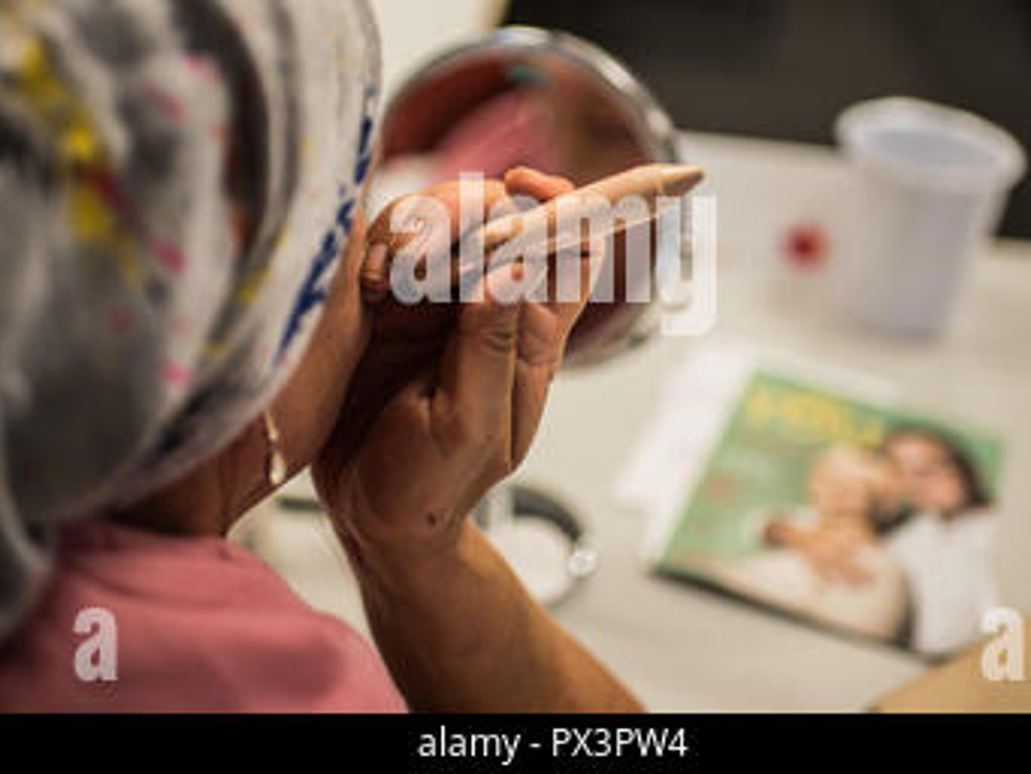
Quick check: width of the magazine at (842, 515), in millimeters? Return JSON.
=> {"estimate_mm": 140}
The round handheld mirror at (542, 134) less wide than 60mm? Return JSON.
=> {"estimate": false}
How wide should I open the fingers to get around the white plastic cup at (917, 210), in millimeters? Return JSON.
=> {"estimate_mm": 79}
What would the white plastic cup at (917, 210) measure tip to tip, in millimeters? Return JSON.
=> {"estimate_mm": 122}
